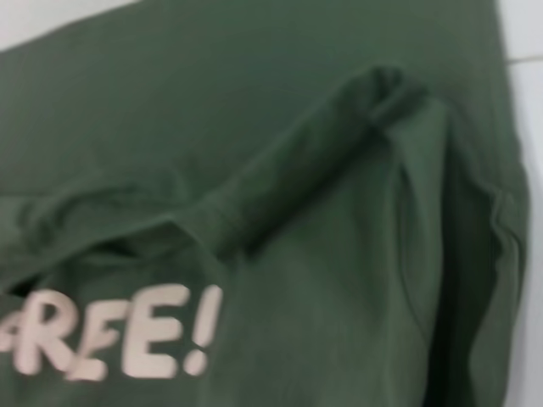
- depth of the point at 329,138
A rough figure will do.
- approx. 32 cm
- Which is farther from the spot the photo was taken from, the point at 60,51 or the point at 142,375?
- the point at 60,51
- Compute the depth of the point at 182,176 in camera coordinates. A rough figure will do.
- approx. 37 cm
